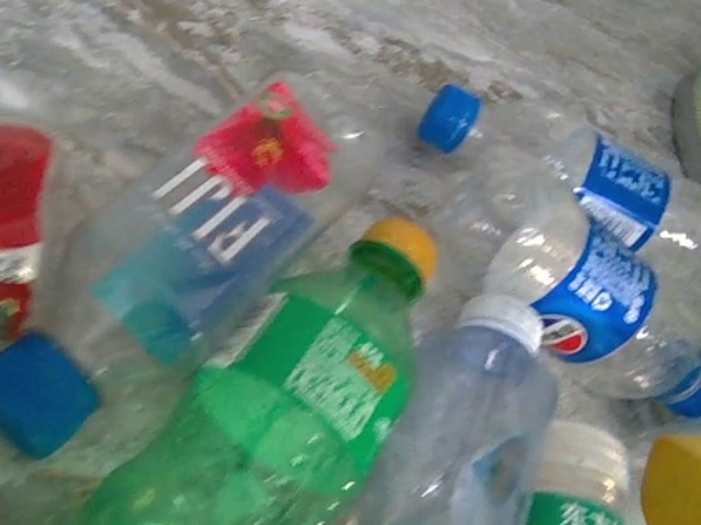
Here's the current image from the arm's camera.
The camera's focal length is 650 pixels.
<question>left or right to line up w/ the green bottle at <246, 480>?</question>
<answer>Easy: left.</answer>
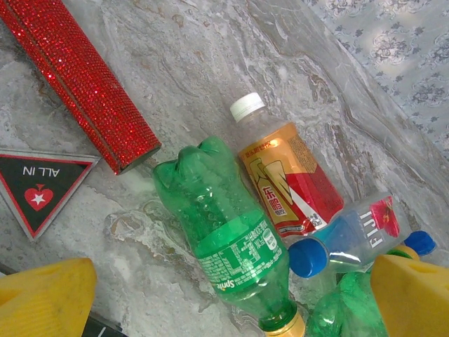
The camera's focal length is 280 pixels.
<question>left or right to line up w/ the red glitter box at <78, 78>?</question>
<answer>Easy: left.</answer>
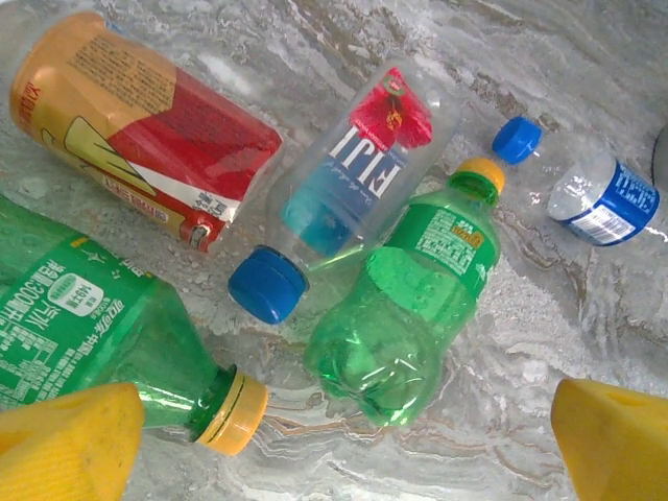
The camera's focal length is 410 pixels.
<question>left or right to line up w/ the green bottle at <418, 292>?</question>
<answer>Easy: right.</answer>
